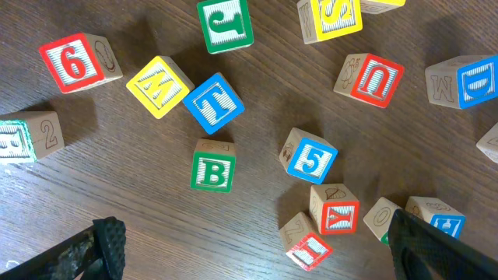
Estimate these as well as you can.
Q: If you spun the picture half a turn, which of the green block near (x=223, y=14) or the yellow block near (x=158, y=88) would sit higher in the frame?
A: the yellow block
Q: Sorting the green block near (x=223, y=14) and the blue-topped block near (x=213, y=103) by pixel row counted from the top, largest first, which ends up first in the list: the green block near (x=223, y=14) or the blue-topped block near (x=213, y=103)?
A: the blue-topped block
